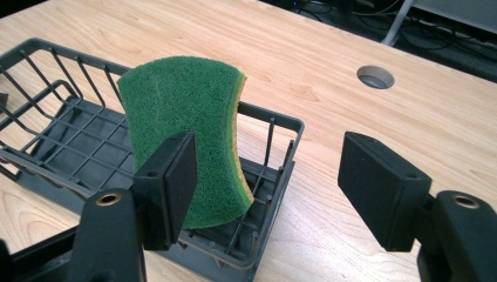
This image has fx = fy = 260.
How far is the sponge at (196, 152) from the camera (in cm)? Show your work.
True size ~ 9.9 cm
Opposite edges: (176, 57), (212, 226)
Size in the image = sqrt((212 - 176)**2 + (226 - 57)**2) = 173 px
Distance from the camera = focal length * true size / size in the image = 260 * 9.9 / 173 = 14.9 cm
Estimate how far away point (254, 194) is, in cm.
19.9
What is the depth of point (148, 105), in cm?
15.1
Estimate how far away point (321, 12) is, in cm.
174.3
